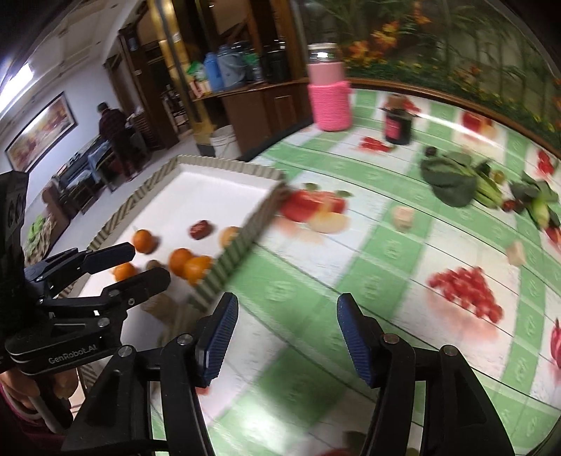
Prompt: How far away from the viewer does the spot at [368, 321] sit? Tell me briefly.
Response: Roughly 8.9 centimeters from the viewpoint.

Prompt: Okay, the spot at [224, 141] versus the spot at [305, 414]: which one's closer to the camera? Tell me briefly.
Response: The spot at [305, 414] is in front.

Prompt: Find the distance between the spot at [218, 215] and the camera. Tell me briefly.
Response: Looks like 26.5 centimeters.

